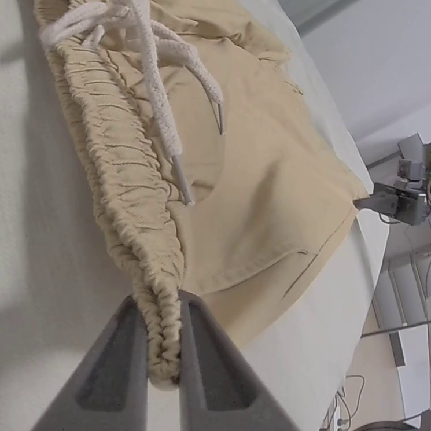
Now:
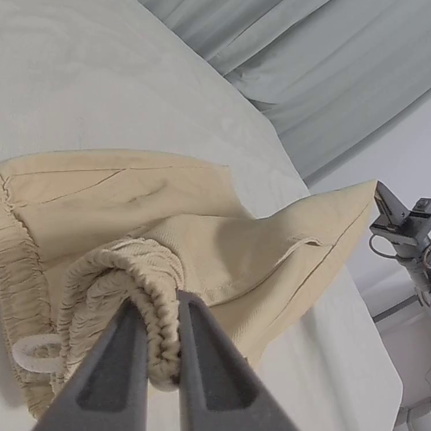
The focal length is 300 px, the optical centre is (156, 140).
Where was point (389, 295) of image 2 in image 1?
[381, 147]
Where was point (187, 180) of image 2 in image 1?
out of view
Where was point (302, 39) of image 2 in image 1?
out of view
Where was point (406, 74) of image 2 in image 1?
out of view
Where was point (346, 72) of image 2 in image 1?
out of view
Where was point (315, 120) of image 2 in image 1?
out of view
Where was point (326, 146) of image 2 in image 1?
out of view
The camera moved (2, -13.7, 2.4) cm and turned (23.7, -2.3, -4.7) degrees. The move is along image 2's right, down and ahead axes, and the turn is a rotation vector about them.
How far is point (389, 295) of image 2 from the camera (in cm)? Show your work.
Same point in image 1: (381, 147)
Lens distortion: too large to triangulate
Depth ≈ 180.5 cm
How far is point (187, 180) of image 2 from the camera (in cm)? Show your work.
Same point in image 1: out of view, so can't triangulate
Depth ≈ 38.8 cm
